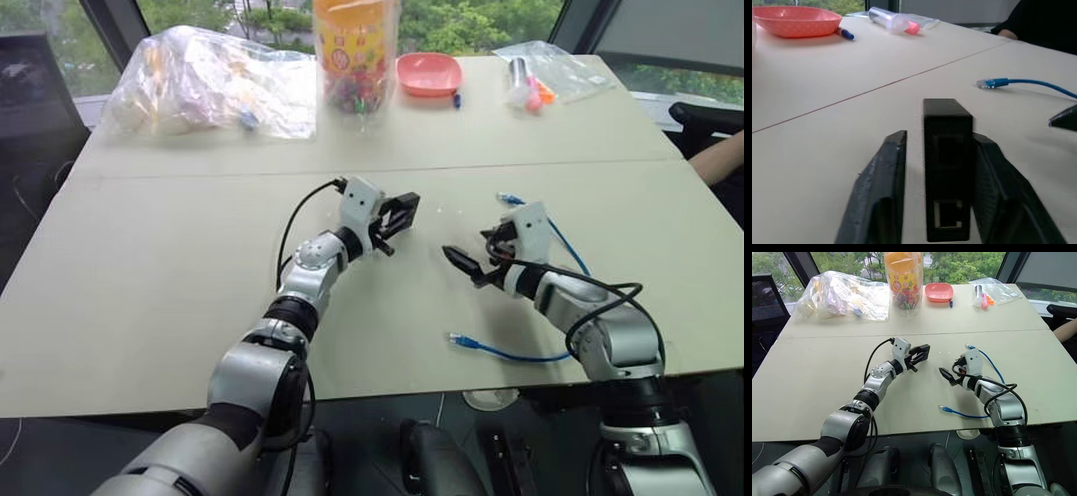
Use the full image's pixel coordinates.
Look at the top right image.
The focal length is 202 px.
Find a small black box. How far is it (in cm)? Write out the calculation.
Position in the image: (948, 168)
Endpoints: (924, 170), (973, 169)
Apparent size = √((973 − 924)² + (170 − 169)²) = 49 px
True size ≈ 1.9 cm
Depth = focal length × true size ÷ apparent size = 202 × 1.9 ÷ 49 = 7.8 cm
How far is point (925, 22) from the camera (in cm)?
62.0
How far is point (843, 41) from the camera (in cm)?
40.9
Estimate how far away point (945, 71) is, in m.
0.32
